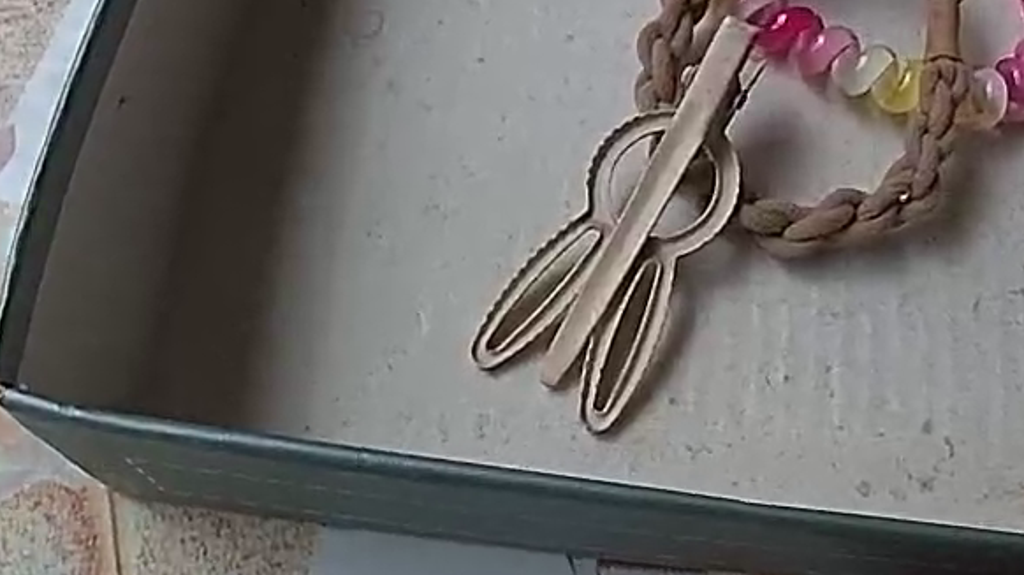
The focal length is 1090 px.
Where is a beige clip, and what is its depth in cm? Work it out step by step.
Location: (595, 287)
Edge pixels: (544, 383), (752, 36)
Size in the image = sqrt((752 - 544)**2 + (383 - 36)**2) = 405 px
Physical size ~ 5.3 cm
Distance from the camera = focal length * physical size / size in the image = 1090 * 5.3 / 405 = 14.3 cm
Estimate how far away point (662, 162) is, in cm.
14.0
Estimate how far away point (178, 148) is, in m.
0.13
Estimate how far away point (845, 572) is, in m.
0.12
